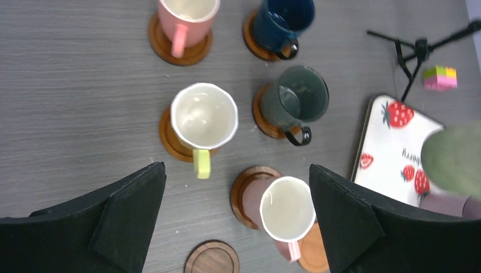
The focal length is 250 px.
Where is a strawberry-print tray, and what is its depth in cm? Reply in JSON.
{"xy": [388, 172], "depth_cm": 52.3}
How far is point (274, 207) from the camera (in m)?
0.389
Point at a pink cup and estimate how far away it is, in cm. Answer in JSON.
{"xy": [278, 207], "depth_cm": 38.5}
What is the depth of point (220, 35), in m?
0.453
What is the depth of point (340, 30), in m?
0.537
